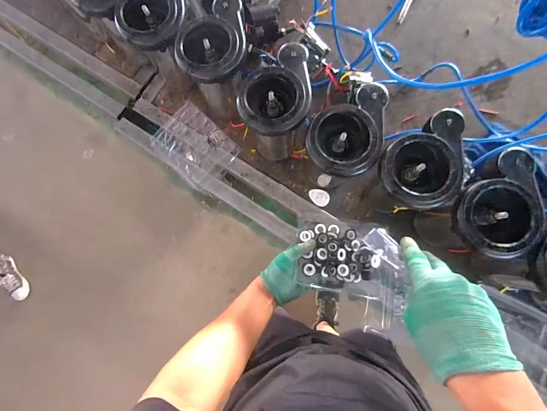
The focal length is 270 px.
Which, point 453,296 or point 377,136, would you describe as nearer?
point 453,296

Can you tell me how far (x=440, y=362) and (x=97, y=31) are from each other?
901 millimetres

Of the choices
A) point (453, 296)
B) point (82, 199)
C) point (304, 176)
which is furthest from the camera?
point (82, 199)

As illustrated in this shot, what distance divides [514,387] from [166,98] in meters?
0.75

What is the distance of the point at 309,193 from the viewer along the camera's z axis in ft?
2.00

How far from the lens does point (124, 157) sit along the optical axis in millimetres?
1600

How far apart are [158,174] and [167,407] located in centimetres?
149.4

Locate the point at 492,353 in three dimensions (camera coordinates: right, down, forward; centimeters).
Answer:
(20.0, 13.5, 25.0)

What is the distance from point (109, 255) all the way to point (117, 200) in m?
0.34

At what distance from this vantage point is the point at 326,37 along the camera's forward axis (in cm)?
64.7

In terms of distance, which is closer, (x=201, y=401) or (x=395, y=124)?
(x=201, y=401)

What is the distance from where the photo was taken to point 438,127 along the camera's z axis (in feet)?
1.43

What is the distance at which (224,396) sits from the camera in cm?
39.3

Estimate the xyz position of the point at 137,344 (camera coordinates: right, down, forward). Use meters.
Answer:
(-0.770, 0.788, 1.546)

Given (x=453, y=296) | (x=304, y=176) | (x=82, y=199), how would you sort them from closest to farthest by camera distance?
(x=453, y=296) < (x=304, y=176) < (x=82, y=199)

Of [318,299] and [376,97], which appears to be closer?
[376,97]

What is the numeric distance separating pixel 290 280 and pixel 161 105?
1.668ft

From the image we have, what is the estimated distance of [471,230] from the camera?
41.0 centimetres

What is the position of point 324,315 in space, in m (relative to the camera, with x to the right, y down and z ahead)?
(0.233, 0.496, 1.238)

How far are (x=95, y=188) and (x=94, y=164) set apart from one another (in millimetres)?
136

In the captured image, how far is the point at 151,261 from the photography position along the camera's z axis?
1610 millimetres

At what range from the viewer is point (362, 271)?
0.52m

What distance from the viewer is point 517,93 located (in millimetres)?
612
